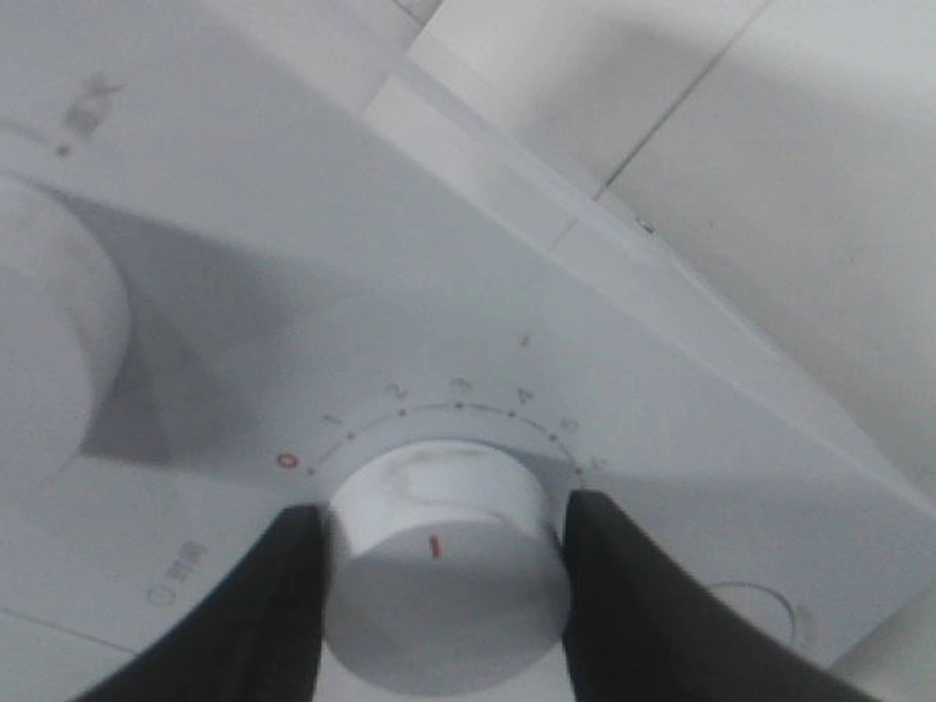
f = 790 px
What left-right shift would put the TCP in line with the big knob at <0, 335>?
4.7 cm left or so.
